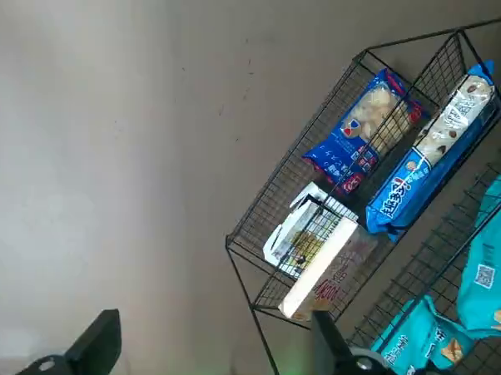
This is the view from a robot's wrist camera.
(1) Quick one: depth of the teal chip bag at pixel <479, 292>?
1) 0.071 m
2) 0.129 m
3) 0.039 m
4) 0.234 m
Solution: 4)
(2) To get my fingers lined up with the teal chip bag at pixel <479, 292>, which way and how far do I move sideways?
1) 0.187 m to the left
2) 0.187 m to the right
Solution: 2)
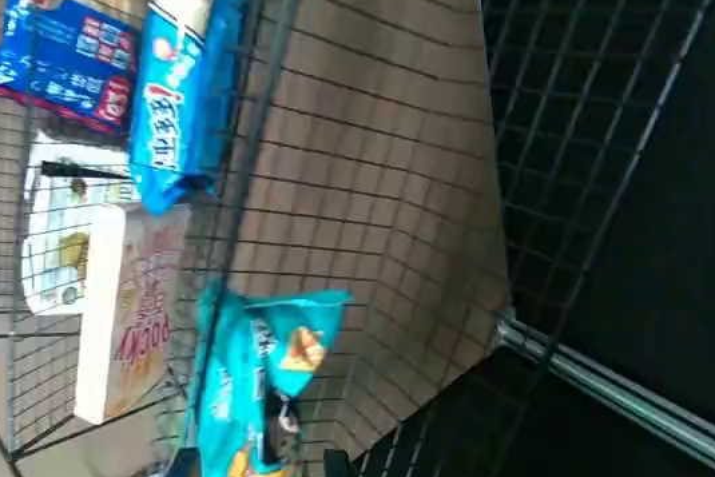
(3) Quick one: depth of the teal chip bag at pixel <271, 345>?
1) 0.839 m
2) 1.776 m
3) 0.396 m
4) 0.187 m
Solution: 4)
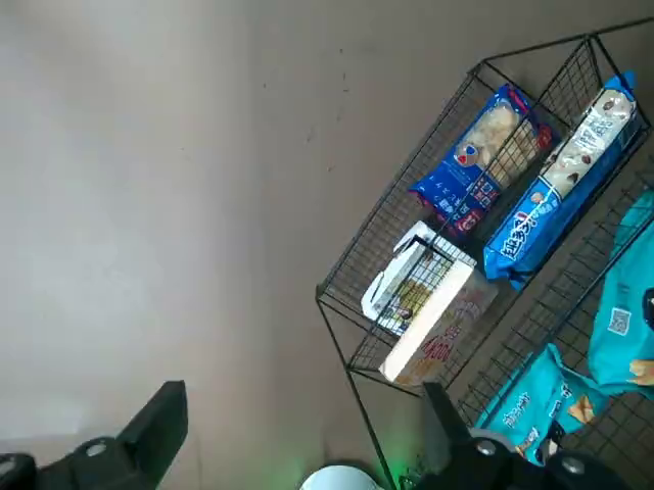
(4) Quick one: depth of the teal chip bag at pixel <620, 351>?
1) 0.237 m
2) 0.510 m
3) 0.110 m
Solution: 1)
